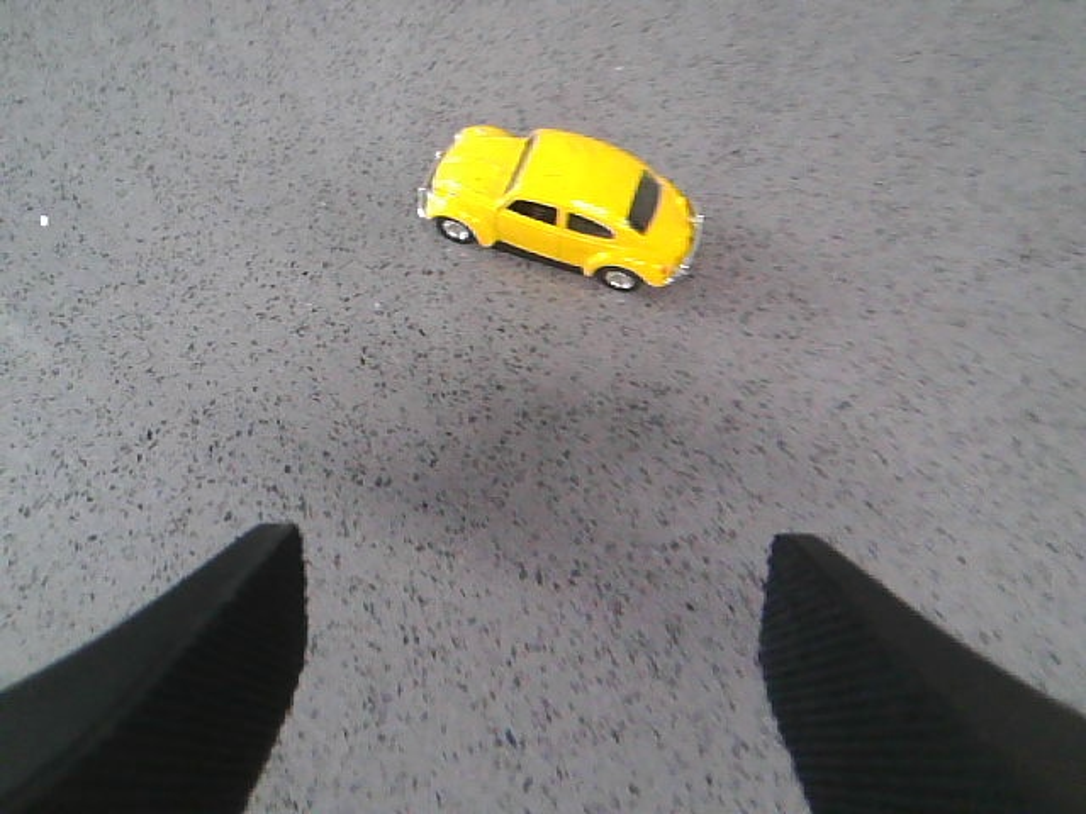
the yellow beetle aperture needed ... 49 mm
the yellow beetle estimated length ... 108 mm
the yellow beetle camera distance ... 307 mm
